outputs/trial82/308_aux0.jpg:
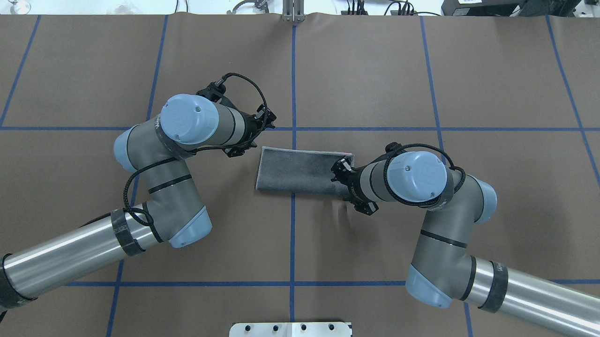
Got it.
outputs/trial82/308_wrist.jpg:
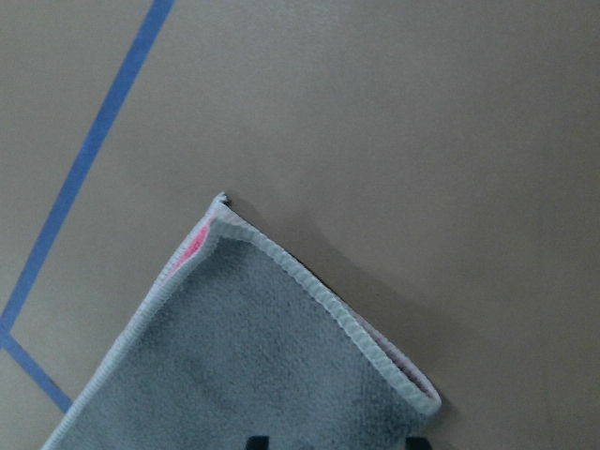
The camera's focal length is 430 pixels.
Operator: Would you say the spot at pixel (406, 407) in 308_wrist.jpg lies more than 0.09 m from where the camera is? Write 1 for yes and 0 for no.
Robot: 1
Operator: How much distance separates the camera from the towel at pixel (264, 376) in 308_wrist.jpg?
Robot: 0.188 m
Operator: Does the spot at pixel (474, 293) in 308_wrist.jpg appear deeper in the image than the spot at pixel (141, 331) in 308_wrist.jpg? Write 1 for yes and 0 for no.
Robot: 0
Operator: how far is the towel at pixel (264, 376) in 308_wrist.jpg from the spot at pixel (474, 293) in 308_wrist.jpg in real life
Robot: 0.094 m
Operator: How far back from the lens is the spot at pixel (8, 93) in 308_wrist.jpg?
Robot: 0.231 m
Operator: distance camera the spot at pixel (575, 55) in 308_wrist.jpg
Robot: 0.144 m
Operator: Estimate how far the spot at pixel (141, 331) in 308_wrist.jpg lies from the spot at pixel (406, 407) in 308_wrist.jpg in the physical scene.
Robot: 0.125 m
